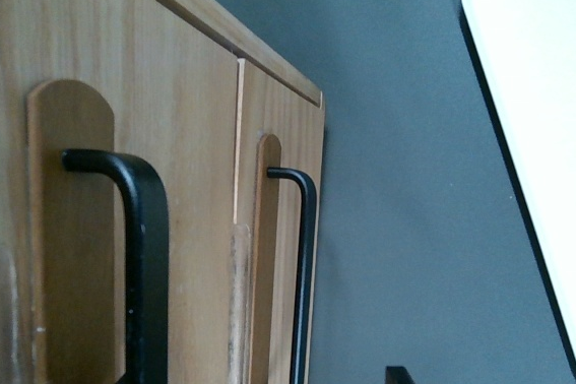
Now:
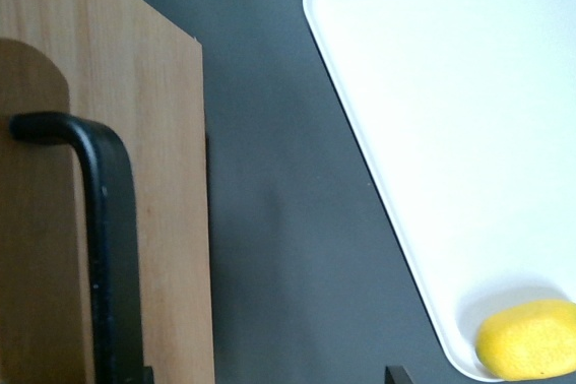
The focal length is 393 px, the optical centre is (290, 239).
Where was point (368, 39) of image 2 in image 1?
[530, 36]
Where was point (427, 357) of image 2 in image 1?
out of view
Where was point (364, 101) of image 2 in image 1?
[516, 106]
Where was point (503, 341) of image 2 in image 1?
out of view
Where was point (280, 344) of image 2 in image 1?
[387, 355]
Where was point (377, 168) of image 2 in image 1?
[523, 180]
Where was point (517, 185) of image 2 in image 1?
out of view
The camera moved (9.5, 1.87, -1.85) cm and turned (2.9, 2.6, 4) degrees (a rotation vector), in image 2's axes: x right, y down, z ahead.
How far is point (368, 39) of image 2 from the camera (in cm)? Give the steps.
Match in image 1: (530, 36)
Lens distortion: small
With the camera's turn undone = (530, 36) rotated by (-2.9, -2.6, -4) degrees = (487, 51)
Shift in x = 487 − 368 = 119 px
Pixels from centre = 487 − 290 = 197 px
Depth = (focal length × move right − pixels from centre × move ahead) / shift = (393 × 9.5 − 197 × (-1.85)) / 119 = (3733.5 − (-364.45)) / 119 = 4097.95 / 119 = 34.4 cm
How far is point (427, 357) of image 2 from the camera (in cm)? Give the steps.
Match in image 1: out of view, so can't triangulate
Depth ≈ 34.8 cm
